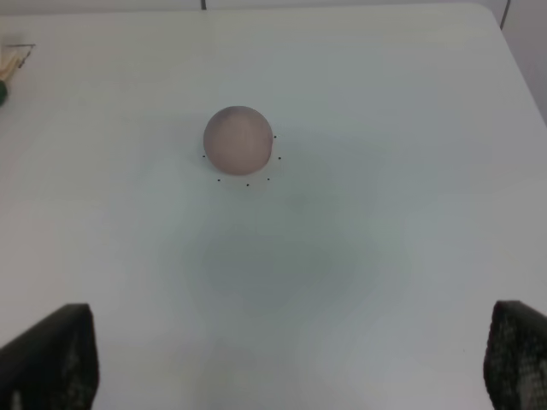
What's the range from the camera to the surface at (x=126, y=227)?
0.448 m from the camera.
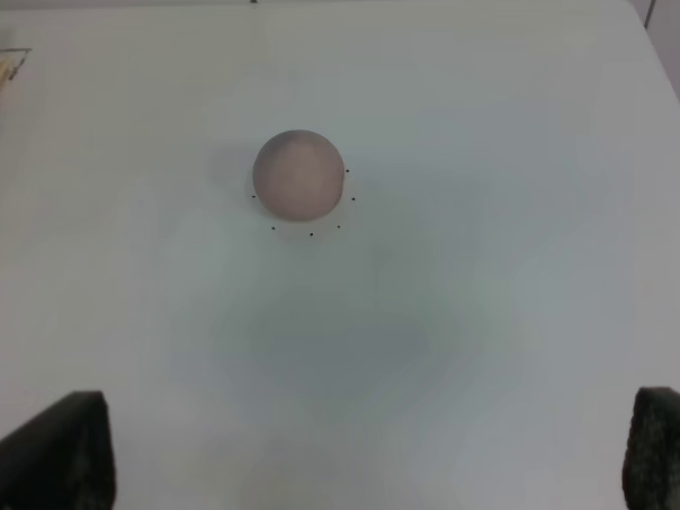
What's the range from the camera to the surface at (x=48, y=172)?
0.527 m from the camera.
